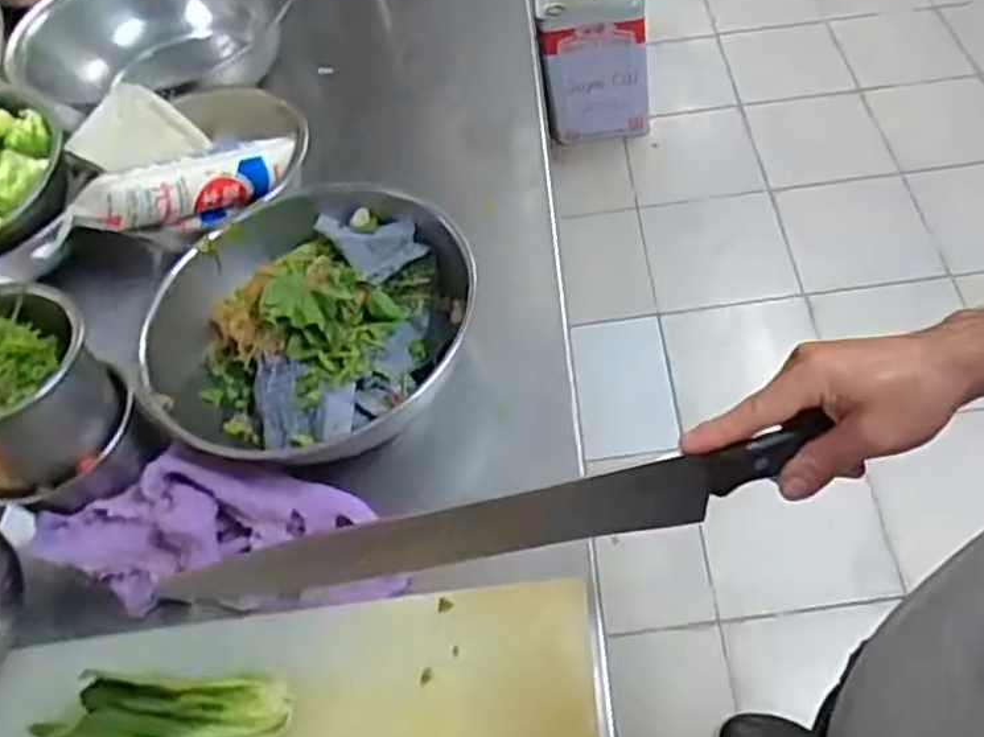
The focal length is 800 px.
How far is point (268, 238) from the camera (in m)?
0.523
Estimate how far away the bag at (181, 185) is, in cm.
62.5
